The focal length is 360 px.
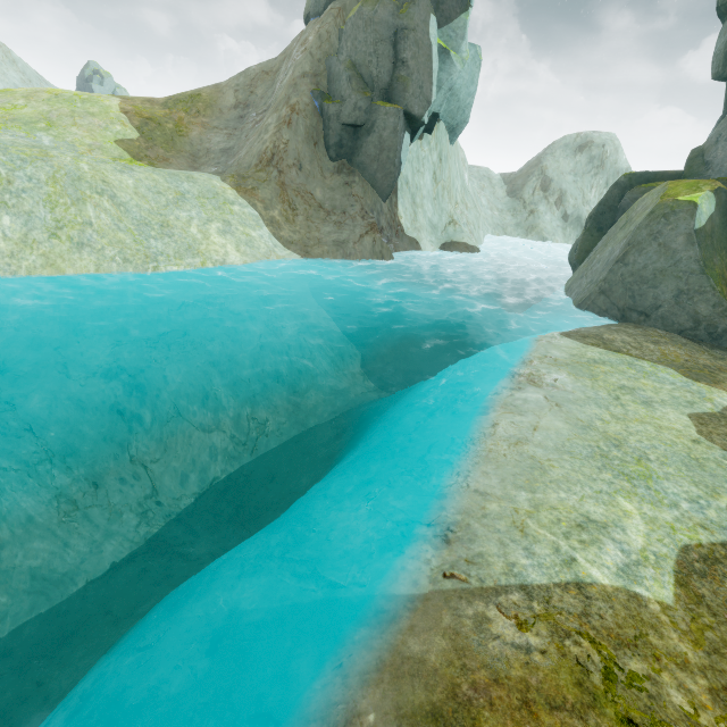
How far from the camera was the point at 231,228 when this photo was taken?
710 inches

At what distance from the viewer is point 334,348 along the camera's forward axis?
18109 millimetres

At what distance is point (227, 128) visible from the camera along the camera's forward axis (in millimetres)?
25922

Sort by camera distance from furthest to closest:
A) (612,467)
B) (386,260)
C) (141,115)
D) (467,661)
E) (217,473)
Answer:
(141,115) → (386,260) → (217,473) → (612,467) → (467,661)

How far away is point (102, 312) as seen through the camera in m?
12.8

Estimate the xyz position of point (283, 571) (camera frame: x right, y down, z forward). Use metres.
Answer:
(-1.21, 3.15, 5.50)

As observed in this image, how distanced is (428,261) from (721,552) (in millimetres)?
23333

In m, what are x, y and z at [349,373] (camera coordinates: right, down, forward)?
(-0.71, 0.48, 18.08)

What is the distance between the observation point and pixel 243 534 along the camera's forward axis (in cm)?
1192

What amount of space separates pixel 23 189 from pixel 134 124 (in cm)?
1370

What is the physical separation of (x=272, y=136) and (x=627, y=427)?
2346 cm

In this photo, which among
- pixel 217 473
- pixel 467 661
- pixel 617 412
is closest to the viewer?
pixel 467 661

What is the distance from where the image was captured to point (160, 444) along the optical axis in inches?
485

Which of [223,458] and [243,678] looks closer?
[243,678]

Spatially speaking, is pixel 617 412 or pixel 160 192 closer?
pixel 617 412

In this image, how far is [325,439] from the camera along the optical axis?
1427 cm

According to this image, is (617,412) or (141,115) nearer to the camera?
(617,412)

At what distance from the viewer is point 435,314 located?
24172mm

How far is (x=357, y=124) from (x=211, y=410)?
62.4 ft

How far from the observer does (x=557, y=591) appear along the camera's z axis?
423 cm

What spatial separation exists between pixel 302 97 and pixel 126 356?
19554 millimetres

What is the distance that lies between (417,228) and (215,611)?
26.3m

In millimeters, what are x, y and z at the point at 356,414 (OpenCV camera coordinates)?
(-302, 2065, 14852)
